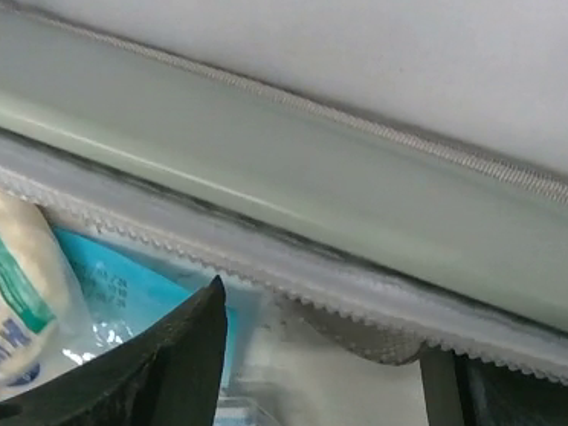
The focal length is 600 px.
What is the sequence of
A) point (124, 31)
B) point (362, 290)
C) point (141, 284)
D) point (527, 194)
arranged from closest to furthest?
point (362, 290) → point (527, 194) → point (124, 31) → point (141, 284)

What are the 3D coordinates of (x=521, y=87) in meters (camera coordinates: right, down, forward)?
(0.054, -0.028, 0.131)

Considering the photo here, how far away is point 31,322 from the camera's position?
0.176m

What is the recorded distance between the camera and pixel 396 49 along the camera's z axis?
0.137 meters

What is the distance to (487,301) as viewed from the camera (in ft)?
0.237

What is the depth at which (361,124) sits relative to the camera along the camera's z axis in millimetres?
142

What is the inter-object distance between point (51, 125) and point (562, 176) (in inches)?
4.24

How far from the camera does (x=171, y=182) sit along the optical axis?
80mm

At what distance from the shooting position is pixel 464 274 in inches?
2.85

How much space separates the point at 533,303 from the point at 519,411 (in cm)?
1.4

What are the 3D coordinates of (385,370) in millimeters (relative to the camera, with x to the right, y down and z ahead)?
(29, 45, 168)

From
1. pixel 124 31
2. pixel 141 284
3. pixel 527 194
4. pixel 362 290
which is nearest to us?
pixel 362 290

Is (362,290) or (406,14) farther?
(406,14)

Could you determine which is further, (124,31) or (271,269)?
(124,31)

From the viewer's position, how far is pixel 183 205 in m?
0.080

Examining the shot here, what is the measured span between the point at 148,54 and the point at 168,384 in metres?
0.084

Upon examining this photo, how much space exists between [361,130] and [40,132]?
75 mm

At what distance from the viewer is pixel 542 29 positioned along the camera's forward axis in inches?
5.01

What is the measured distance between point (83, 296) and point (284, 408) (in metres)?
0.067

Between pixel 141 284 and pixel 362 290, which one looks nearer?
pixel 362 290

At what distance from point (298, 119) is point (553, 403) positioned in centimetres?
8.0

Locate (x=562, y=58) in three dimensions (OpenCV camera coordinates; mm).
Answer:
(62, -34, 128)

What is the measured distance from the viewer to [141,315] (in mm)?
176
